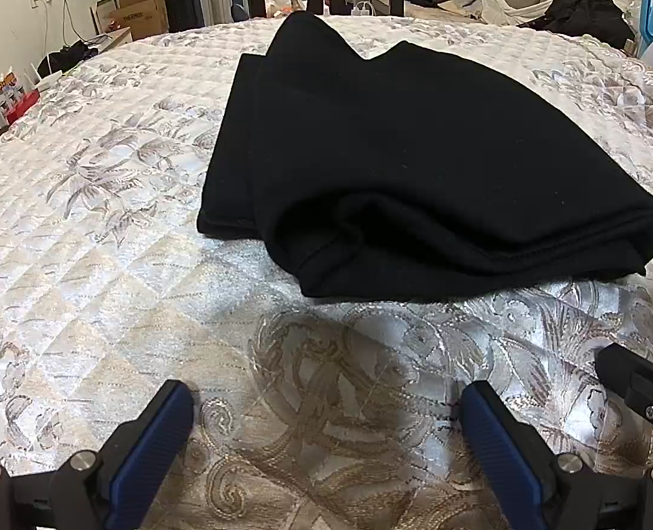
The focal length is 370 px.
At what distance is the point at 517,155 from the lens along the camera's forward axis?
15.2 cm

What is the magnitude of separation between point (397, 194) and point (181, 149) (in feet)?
0.507

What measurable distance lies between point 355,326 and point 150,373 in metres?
0.088

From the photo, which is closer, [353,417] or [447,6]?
[353,417]

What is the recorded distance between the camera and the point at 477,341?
0.146 metres

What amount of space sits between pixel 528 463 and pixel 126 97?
38.4cm

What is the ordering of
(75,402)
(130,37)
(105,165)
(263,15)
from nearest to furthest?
(75,402)
(105,165)
(263,15)
(130,37)

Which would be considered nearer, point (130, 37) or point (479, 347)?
point (479, 347)

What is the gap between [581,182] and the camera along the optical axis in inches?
5.40

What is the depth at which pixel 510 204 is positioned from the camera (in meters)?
0.134

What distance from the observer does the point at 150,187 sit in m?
0.192

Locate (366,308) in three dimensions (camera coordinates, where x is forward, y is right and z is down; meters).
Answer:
(0.156, 0.017, 0.018)

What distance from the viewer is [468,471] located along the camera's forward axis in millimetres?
111

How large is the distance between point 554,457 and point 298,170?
0.117m

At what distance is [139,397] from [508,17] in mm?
2737

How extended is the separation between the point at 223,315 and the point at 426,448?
9.8cm

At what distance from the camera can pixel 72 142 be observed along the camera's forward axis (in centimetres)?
23.8

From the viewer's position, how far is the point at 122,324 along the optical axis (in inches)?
5.82

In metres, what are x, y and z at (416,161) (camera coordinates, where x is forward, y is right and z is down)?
(0.135, 0.034, -0.040)

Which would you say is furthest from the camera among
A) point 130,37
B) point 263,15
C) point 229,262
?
point 130,37

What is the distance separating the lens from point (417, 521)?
0.326 ft

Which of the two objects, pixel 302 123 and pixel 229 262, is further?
pixel 229 262

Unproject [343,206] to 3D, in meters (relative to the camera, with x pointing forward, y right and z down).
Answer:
(0.121, 0.006, -0.019)
